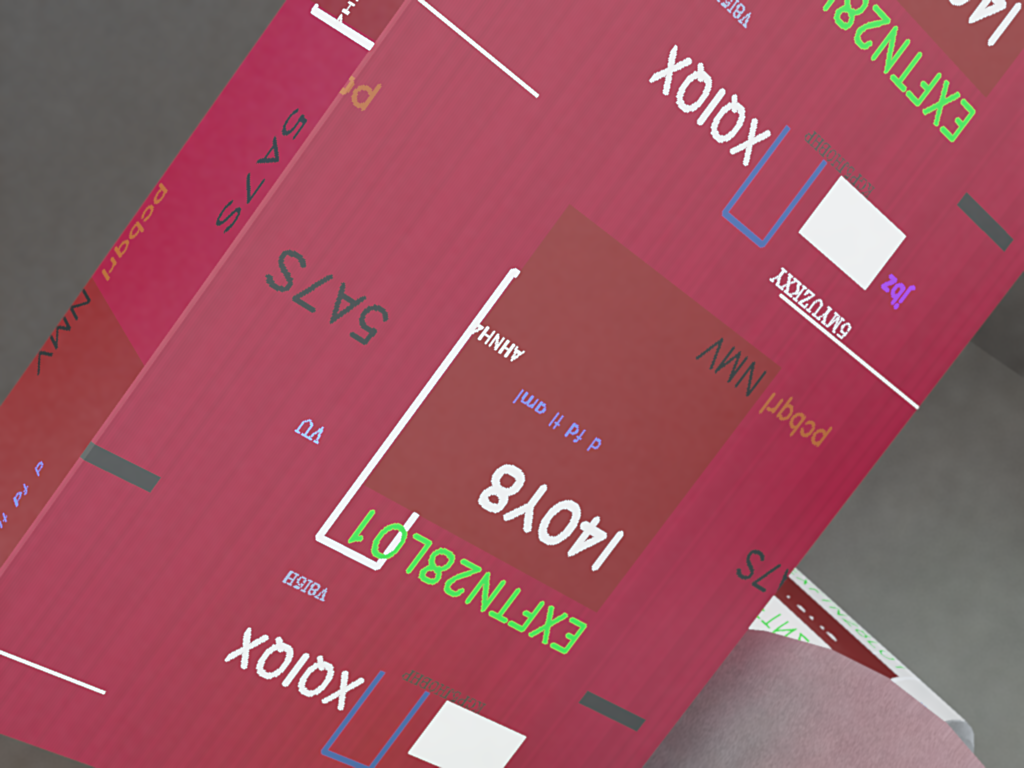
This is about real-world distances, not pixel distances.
How far does pixel (915, 56) sit from pixel (931, 658)?
Answer: 32.9 cm
how far behind pixel (915, 56), depth-wise, is pixel (931, 658)?
Answer: 25.5 cm
Is the gap between the camera and pixel (1005, 566) smaller than 30 cm? Write 1 for yes and 0 for no.
Answer: 0
Distance of pixel (728, 259) from the lens?
Answer: 37.7 cm
Give me the range from the camera to pixel (777, 616).
Answer: 57.4 cm
By what amount is pixel (1000, 722) deeper than pixel (514, 649)?
Answer: 20.9 cm
